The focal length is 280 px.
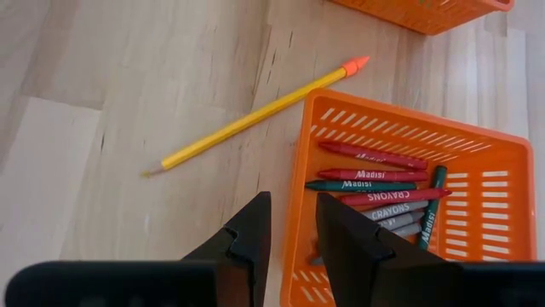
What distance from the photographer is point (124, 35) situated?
0.18 meters

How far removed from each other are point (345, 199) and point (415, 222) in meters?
0.06

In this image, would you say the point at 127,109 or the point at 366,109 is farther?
the point at 127,109

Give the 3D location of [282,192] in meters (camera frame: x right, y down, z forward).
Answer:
(0.008, 0.025, 0.191)

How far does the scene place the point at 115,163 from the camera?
17.0 centimetres

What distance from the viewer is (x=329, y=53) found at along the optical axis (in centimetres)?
21.7

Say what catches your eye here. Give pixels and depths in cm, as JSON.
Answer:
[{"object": "yellow pencil", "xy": [255, 115], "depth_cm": 19.0}]

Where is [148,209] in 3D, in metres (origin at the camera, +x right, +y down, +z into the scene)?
(-0.075, 0.033, 0.170)

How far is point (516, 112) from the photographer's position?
25.4cm

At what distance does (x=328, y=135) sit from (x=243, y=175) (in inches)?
2.51

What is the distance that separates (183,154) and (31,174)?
85 mm

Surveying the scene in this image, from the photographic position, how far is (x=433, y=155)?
20.5 centimetres

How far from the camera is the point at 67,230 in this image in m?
0.16

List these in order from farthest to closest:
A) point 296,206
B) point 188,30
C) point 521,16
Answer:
1. point 521,16
2. point 188,30
3. point 296,206

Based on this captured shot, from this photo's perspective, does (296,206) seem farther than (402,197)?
No

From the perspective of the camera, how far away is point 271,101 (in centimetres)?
20.0

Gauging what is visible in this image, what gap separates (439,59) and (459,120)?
57mm

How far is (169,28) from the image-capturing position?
191mm
